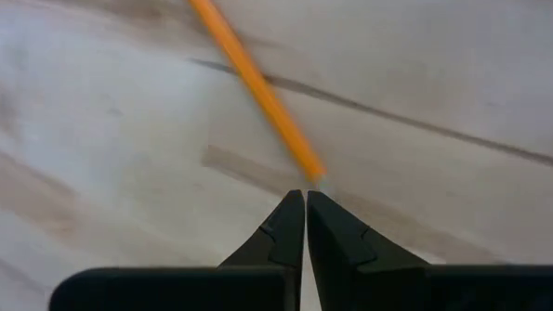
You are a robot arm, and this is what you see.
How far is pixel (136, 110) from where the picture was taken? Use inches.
5.8 inches
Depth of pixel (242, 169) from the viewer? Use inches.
5.2 inches
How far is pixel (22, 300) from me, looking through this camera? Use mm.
223 millimeters
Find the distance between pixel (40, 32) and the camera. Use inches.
6.4 inches
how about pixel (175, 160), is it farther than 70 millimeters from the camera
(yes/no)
Yes
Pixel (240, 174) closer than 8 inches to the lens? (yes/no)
Yes
